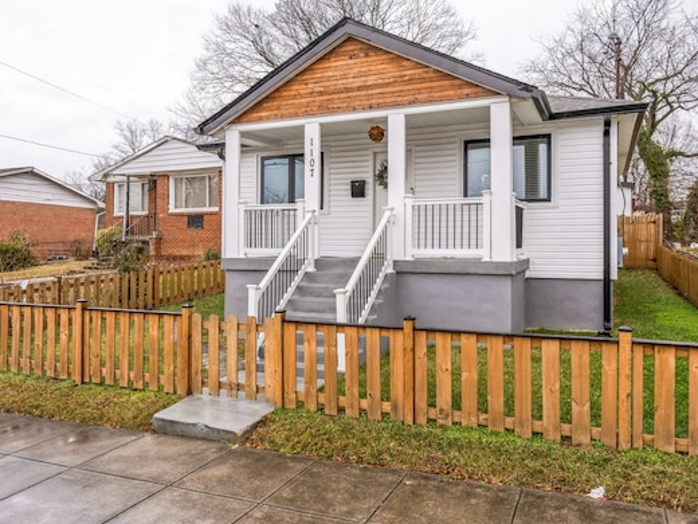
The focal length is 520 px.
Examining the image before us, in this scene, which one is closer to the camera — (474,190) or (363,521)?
(363,521)

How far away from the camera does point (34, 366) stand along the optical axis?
279 inches

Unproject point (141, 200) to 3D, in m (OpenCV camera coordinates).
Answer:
(-9.27, -2.73, 23.81)

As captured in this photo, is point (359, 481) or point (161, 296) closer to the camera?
point (359, 481)

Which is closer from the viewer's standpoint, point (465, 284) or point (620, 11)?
point (465, 284)

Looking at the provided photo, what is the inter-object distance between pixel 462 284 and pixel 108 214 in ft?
69.2

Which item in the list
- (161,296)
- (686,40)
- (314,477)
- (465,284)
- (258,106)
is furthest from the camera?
(686,40)

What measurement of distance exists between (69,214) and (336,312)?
106 ft

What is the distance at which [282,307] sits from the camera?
26.8ft

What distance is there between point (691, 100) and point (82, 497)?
3193cm

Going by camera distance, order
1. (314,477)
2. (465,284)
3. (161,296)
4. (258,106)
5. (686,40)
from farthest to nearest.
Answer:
(686,40)
(161,296)
(258,106)
(465,284)
(314,477)

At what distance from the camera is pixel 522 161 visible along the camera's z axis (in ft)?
32.6

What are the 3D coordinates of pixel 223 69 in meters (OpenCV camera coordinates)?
(-7.09, -10.93, 29.99)

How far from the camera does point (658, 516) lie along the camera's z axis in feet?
11.0

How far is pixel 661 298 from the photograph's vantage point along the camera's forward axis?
1272 cm

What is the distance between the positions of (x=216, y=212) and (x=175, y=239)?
2.33 m

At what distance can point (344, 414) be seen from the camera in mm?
5315

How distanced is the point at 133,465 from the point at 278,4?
29.7m

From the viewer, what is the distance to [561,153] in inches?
377

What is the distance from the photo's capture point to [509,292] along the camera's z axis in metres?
8.08

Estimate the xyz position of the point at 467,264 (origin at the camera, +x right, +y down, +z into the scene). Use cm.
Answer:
(191, 3, 826)

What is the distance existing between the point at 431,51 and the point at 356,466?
6831 mm

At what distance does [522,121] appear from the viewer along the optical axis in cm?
965
